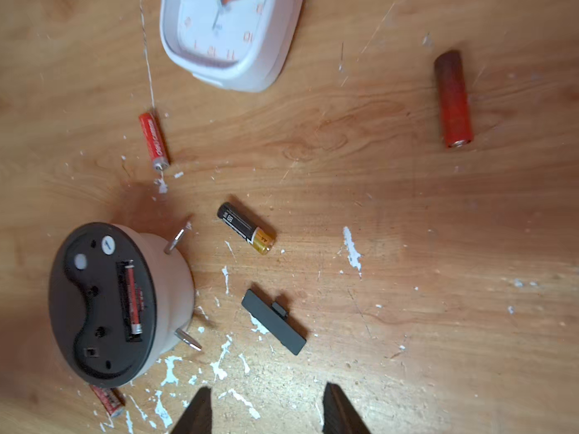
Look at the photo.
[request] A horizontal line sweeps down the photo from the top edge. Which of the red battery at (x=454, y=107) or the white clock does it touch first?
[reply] The white clock.
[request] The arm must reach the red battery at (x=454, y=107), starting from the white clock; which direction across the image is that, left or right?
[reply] Right.
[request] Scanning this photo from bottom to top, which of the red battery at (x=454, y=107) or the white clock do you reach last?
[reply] The white clock.
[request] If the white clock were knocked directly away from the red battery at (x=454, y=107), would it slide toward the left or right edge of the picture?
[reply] Left.
